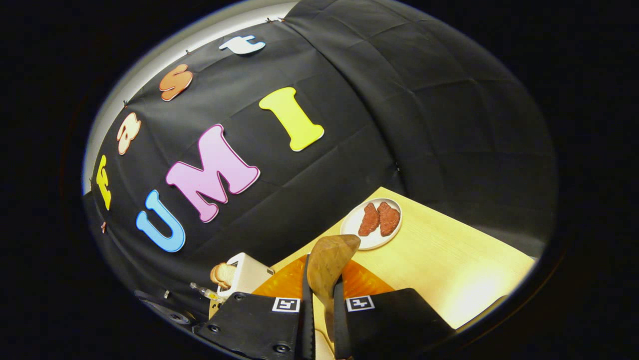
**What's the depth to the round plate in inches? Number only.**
17.8

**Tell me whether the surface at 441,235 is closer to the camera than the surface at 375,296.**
No

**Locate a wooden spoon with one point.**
327,262

